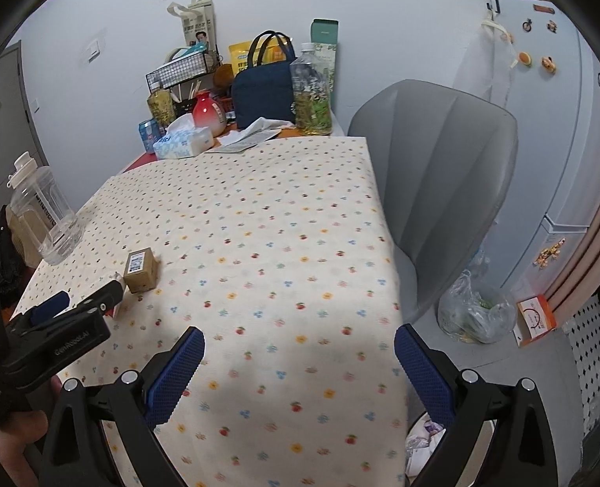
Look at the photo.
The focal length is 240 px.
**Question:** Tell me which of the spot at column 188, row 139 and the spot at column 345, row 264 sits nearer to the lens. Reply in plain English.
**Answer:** The spot at column 345, row 264, by the look of it.

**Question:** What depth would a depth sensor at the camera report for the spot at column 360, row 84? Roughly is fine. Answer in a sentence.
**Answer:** The depth is 30 inches.

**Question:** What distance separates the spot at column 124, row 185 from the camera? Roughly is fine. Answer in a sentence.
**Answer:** The depth is 19 inches.

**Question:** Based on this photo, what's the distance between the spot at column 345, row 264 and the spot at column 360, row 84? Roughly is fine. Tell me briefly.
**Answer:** approx 34 inches

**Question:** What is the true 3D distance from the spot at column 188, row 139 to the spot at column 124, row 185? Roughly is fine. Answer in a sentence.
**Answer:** I get 8 inches.

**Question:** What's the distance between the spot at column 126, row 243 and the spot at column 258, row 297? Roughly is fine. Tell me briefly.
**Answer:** Roughly 10 inches in a straight line.

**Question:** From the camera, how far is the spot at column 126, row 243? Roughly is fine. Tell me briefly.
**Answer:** Estimated at 12 inches.

